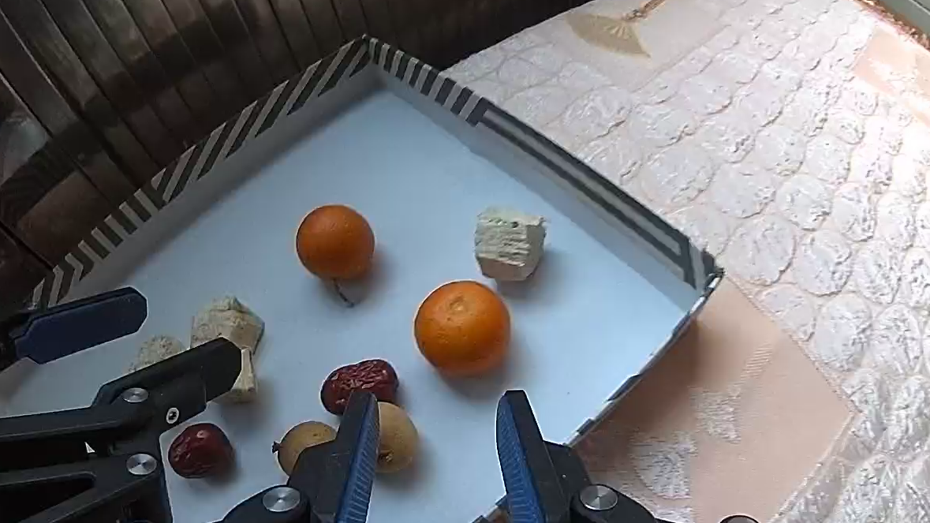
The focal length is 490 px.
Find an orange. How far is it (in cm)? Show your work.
Location: (462, 326)
Edges: (414, 328), (509, 328)
Size in pixels = 509 − 414 = 95 px
Physical size ≈ 3.3 cm
Depth = focal length × physical size / size in pixels = 490 × 3.3 / 95 = 17.0 cm
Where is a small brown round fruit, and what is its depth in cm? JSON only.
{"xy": [282, 451], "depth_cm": 15.9}
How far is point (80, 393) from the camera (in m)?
0.212
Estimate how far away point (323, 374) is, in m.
0.192
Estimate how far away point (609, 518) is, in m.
0.070
